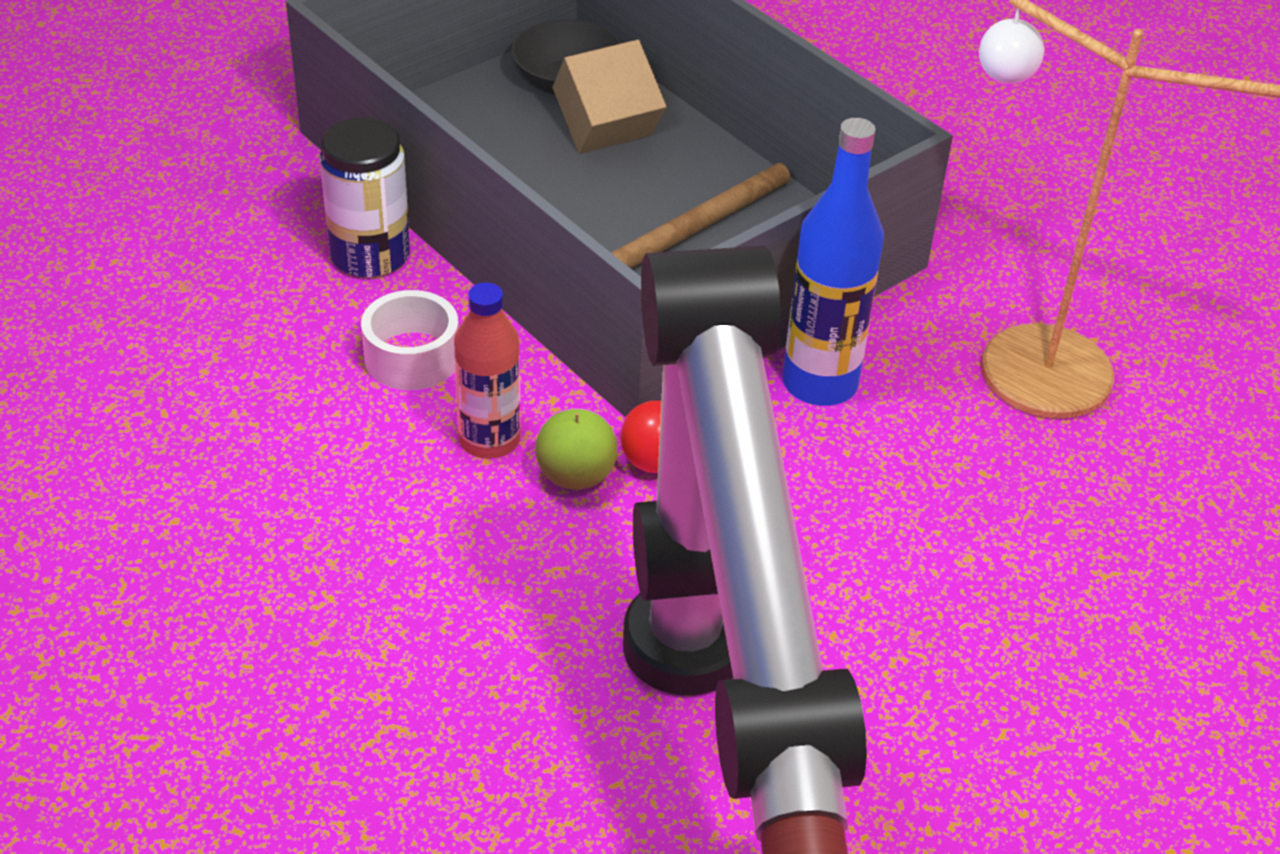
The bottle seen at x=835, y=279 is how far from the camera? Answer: 164 centimeters
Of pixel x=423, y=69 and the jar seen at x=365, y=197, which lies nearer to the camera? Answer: the jar seen at x=365, y=197
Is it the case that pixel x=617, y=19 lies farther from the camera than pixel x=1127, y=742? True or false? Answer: true
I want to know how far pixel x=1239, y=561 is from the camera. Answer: 163 centimeters
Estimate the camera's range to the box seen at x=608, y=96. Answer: 198 centimeters
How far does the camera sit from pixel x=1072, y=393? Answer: 176 centimeters
